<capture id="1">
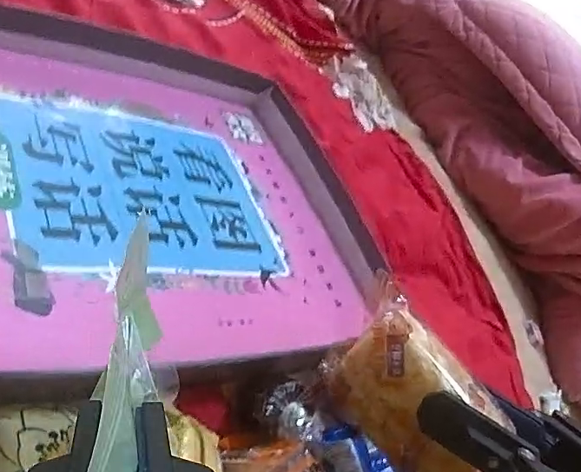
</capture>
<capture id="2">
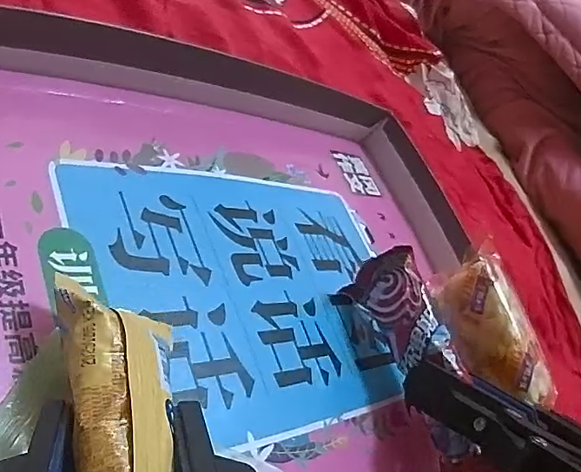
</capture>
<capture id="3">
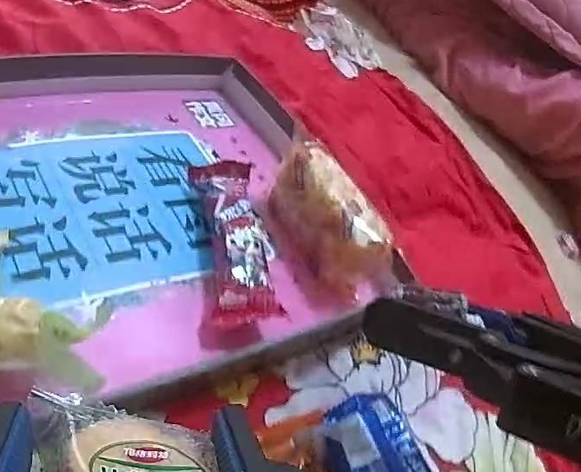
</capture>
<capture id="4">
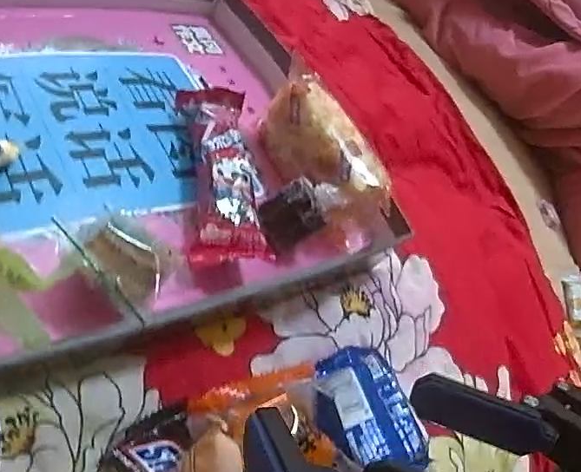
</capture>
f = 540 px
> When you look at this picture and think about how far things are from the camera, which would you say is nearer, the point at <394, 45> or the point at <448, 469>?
the point at <448, 469>
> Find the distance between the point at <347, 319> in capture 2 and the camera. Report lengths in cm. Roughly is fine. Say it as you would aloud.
twenty-four centimetres
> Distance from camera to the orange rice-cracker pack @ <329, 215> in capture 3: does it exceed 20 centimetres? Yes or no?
yes
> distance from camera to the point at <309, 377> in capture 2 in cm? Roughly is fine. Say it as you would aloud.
twenty centimetres
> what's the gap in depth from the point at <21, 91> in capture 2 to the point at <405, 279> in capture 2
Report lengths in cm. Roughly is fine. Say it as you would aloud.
four centimetres
